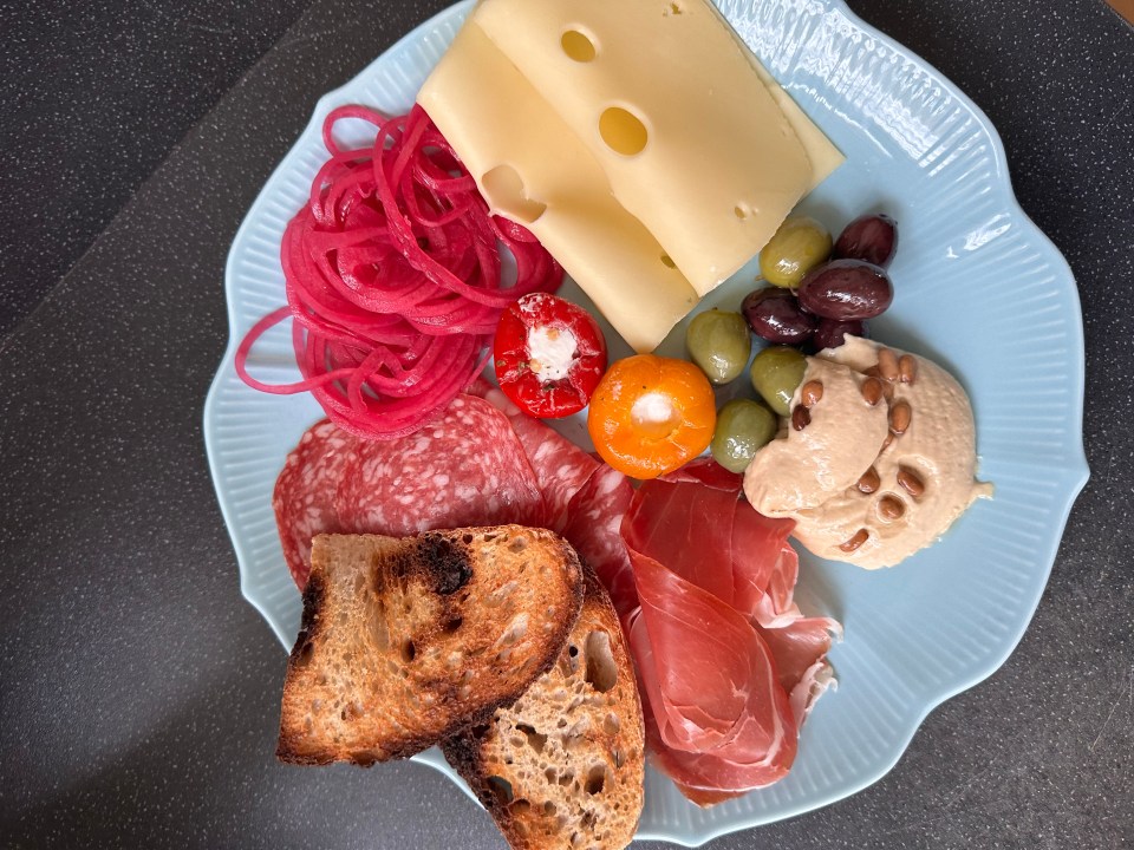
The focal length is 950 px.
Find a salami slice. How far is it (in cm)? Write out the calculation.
Location: (441, 476)
Edge pixels: (334, 497), (526, 459)
Apparent size = sqrt((526 - 334)**2 + (497 - 459)**2) = 196 px
Physical size ~ 6.3 cm
Depth = focal length * physical size / apparent size = 950 * 6.3 / 196 = 30.5 cm
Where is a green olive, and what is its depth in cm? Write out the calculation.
Location: (719, 344)
Edge pixels: (708, 311), (730, 379)
Apparent size = sqrt((730 - 708)**2 + (379 - 311)**2) = 71 px
Physical size ~ 2.2 cm
Depth = focal length * physical size / apparent size = 950 * 2.2 / 71 = 29.4 cm
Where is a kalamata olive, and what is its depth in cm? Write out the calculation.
Location: (846, 291)
Edge pixels: (799, 292), (893, 288)
Apparent size = sqrt((893 - 799)**2 + (292 - 288)**2) = 94 px
Physical size ~ 2.6 cm
Depth = focal length * physical size / apparent size = 950 * 2.6 / 94 = 26.3 cm
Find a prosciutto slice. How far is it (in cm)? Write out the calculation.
Location: (718, 634)
Edge pixels: (692, 464), (744, 790)
Apparent size = sqrt((744 - 692)**2 + (790 - 464)**2) = 330 px
Physical size ~ 10.2 cm
Depth = focal length * physical size / apparent size = 950 * 10.2 / 330 = 29.4 cm
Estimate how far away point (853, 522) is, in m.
0.275
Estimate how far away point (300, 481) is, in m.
0.311
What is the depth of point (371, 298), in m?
0.295
